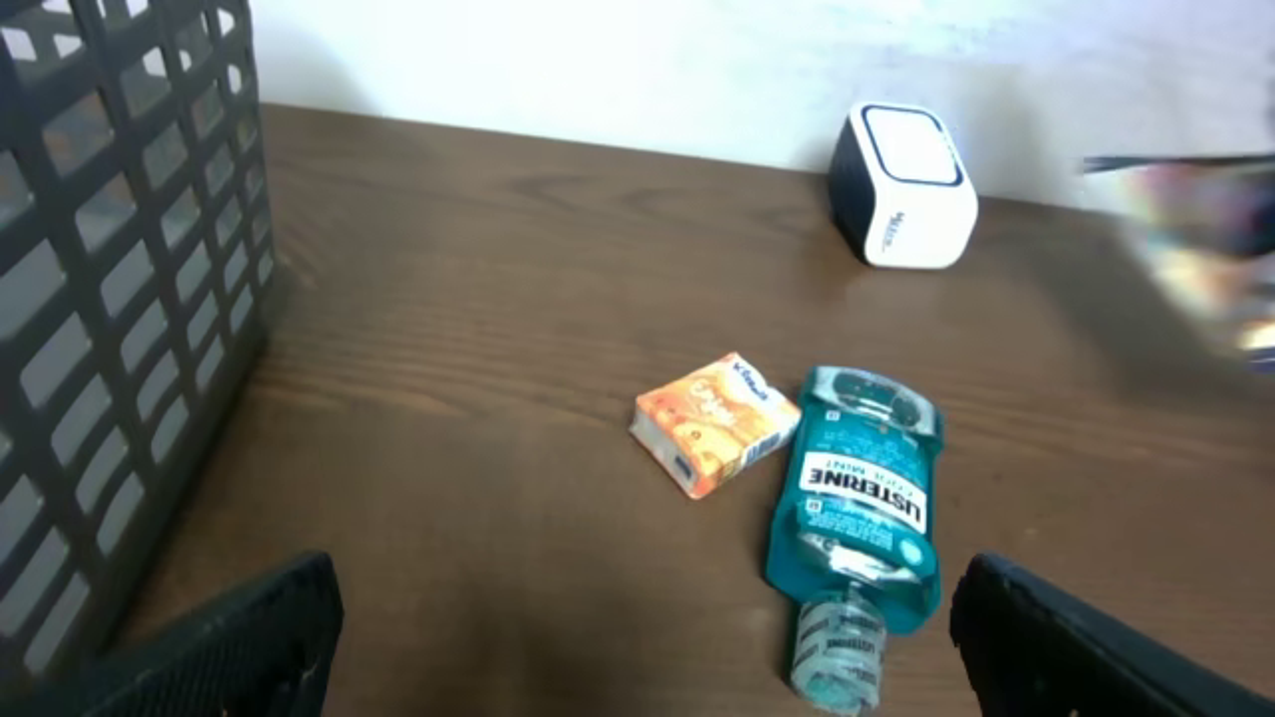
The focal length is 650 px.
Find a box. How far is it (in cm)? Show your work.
Location: (716, 423)
Edges: (685, 375), (745, 467)
Span in pixels = sqrt((745 - 685)^2 + (467 - 375)^2) = 110 px
Actual span ≈ 5.6 cm
Depth = focal length * actual span / span in pixels = 650 * 5.6 / 110 = 33.1 cm
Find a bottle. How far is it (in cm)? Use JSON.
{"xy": [859, 520], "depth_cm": 26.8}
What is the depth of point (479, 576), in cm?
26.5
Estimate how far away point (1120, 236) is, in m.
0.626
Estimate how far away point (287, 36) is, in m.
0.526
